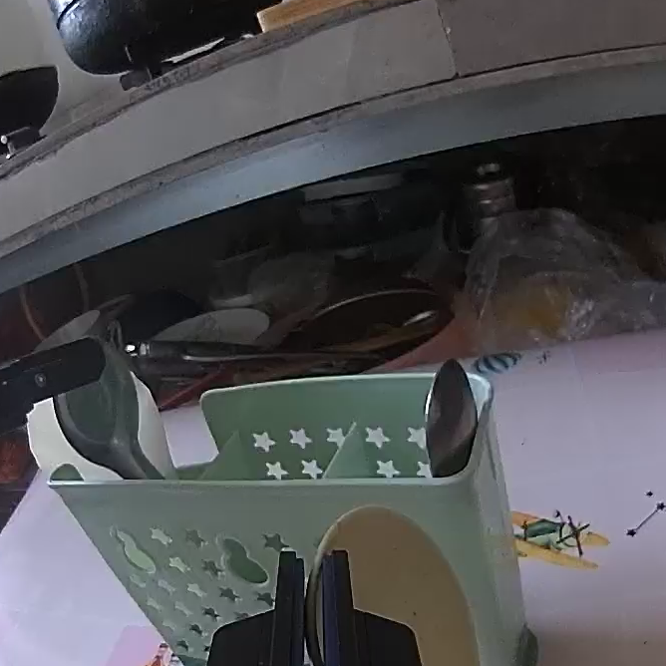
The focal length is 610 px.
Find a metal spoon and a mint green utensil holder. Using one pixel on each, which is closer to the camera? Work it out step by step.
Metal spoon: at (452, 409), depth ≈ 16.7 cm
Mint green utensil holder: at (307, 454), depth ≈ 26.9 cm
Compare the depths: 16.7 < 26.9
Closer: metal spoon
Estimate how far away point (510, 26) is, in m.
0.300
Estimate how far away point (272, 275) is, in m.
0.875
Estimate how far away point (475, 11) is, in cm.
30.2
